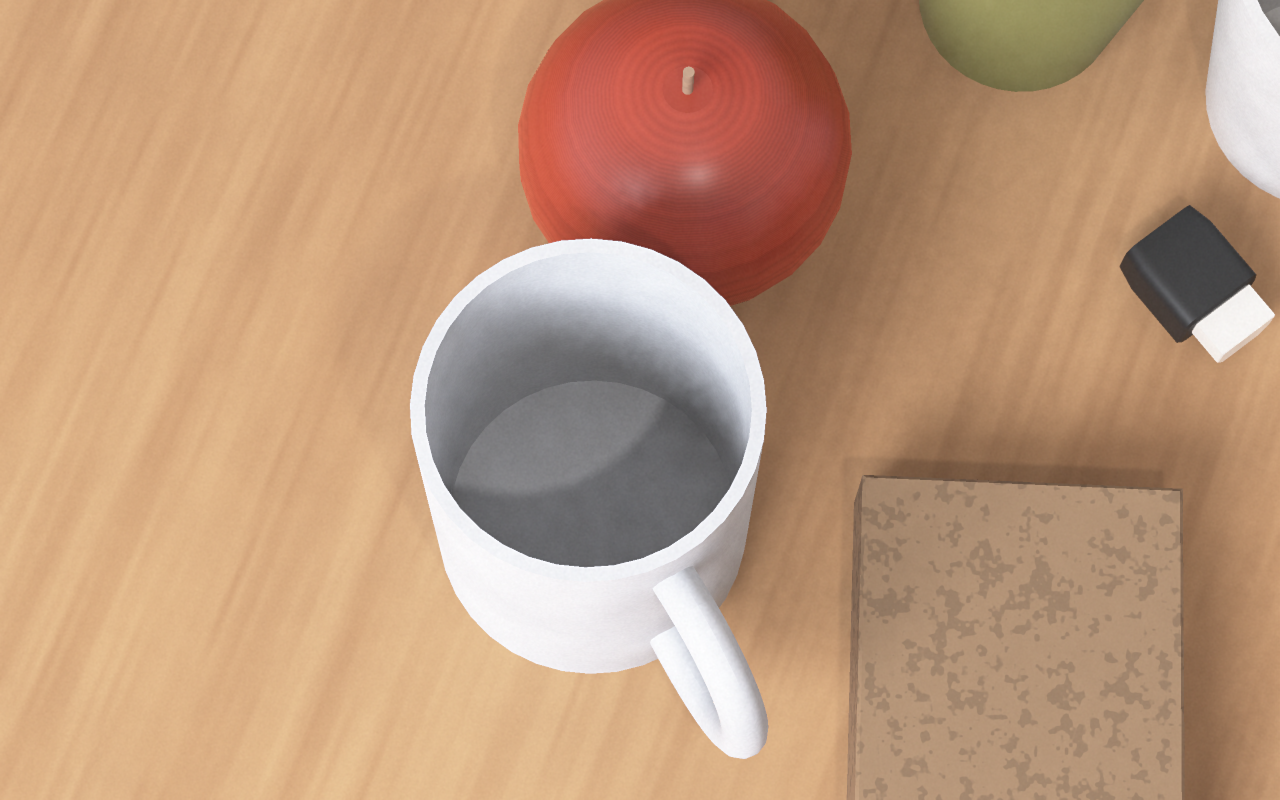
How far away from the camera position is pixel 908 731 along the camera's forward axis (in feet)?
2.209

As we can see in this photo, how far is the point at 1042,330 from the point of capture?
729 millimetres

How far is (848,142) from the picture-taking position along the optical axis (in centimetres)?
69.4

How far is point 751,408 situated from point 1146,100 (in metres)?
0.178

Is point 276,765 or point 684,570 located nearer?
point 684,570

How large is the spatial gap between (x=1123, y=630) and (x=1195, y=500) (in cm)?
5.2

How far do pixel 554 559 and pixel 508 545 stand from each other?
0.037ft

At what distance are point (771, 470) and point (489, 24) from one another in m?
0.133

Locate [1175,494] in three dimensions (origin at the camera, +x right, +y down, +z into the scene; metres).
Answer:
(0.122, 0.022, 0.689)

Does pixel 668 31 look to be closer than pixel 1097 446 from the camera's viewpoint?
Yes

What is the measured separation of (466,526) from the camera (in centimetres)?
61.2

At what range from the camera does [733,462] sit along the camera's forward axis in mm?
693

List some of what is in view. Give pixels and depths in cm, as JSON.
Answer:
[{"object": "plug", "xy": [1197, 284], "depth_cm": 71.4}]

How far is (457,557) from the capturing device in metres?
0.648

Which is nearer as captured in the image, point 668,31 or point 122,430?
point 668,31

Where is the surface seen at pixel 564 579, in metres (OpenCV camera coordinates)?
(-0.015, 0.036, 0.610)

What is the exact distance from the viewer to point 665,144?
667 millimetres

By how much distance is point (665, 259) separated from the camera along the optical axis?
0.628 m
